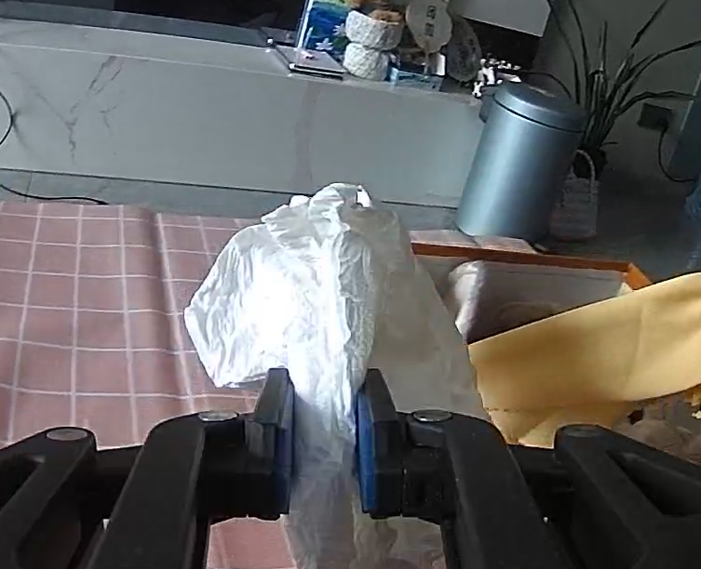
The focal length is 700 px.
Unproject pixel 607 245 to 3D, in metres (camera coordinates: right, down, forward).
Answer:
(0.716, -0.098, 1.844)

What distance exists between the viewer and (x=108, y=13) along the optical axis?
153.1 cm

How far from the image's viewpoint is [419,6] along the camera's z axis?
168.6 centimetres

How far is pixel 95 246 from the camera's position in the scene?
0.55 metres

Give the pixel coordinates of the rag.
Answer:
(637,355)

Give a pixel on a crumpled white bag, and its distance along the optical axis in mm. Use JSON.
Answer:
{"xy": [320, 290], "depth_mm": 145}

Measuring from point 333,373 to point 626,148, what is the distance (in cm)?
234.9

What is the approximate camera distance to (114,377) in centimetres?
43.3

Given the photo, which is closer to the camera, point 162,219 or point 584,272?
point 584,272

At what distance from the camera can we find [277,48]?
166.9 cm

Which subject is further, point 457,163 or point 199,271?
point 457,163

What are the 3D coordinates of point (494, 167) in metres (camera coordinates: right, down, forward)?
(0.345, -0.275, 1.617)

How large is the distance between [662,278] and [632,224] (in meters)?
0.32

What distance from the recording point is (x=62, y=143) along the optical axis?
1.43 m

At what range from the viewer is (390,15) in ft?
5.25

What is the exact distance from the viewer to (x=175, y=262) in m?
0.56

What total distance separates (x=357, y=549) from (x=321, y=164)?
156.4 cm

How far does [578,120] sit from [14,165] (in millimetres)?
1311

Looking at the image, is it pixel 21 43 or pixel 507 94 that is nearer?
pixel 21 43
